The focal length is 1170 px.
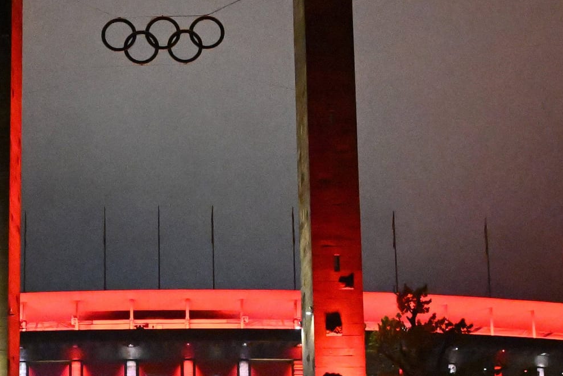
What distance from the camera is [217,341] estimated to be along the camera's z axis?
2372 inches

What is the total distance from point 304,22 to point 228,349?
928 inches

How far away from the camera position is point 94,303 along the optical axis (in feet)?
213

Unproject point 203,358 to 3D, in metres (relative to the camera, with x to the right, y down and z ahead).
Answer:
(-4.08, 8.90, 61.02)

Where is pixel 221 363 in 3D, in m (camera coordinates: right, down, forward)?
(-3.18, 9.28, 62.03)

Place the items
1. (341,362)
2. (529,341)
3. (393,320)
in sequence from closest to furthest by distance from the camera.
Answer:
(341,362) → (393,320) → (529,341)

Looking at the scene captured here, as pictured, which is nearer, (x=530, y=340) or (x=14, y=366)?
(x=14, y=366)

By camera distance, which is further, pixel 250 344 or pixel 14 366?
pixel 250 344

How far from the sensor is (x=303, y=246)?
42.8m

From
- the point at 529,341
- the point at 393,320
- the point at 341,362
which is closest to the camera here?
the point at 341,362

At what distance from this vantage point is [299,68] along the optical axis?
42.9 m

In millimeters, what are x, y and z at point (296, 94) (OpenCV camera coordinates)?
(539, -3506, 44256)

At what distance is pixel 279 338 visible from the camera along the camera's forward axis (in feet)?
200

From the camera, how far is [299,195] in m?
44.1

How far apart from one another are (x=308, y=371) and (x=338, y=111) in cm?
922

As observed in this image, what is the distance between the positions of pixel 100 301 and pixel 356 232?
88.4ft

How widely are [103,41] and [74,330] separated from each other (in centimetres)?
2429

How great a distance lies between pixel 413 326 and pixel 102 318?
21113 millimetres

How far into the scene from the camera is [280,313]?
221 ft

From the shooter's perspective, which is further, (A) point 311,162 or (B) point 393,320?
(B) point 393,320

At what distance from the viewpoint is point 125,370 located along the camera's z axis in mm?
60961

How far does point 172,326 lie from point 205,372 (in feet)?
13.2

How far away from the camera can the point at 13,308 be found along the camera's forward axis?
132ft
